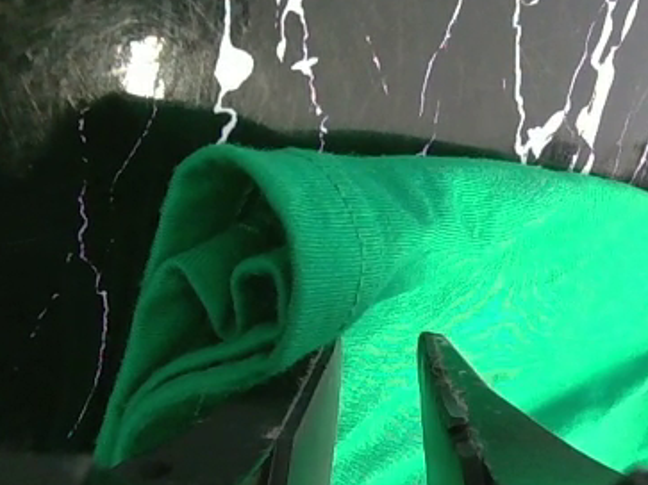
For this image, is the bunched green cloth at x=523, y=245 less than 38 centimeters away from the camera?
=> Yep.
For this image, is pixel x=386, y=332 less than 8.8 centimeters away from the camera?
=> Nope.
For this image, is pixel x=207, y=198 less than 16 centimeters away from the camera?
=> Yep.
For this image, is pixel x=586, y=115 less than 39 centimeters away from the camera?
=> Yep.
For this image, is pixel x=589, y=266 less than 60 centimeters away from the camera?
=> Yep.
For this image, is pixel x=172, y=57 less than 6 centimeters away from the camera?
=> Nope.
